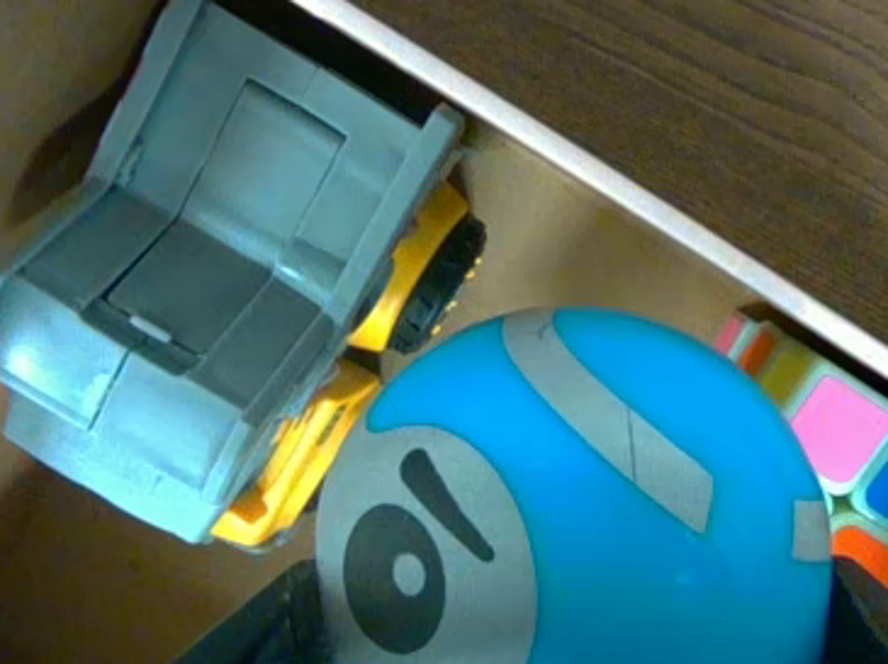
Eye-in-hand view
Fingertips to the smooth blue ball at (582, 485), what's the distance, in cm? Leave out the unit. 2.9
